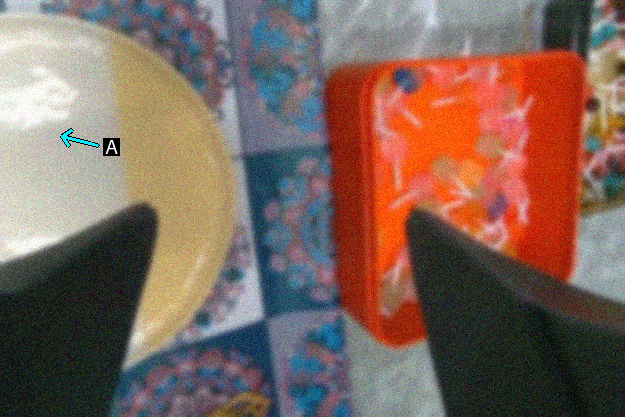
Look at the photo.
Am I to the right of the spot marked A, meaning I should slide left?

yes

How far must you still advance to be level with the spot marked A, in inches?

~3.4 inches

